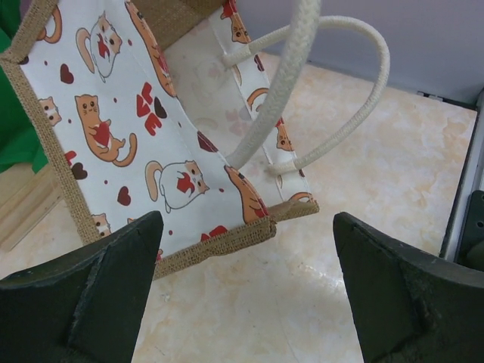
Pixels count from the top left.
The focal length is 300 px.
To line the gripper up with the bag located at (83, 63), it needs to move 12.2 cm to the left.
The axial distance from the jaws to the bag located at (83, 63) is 12.2 cm.
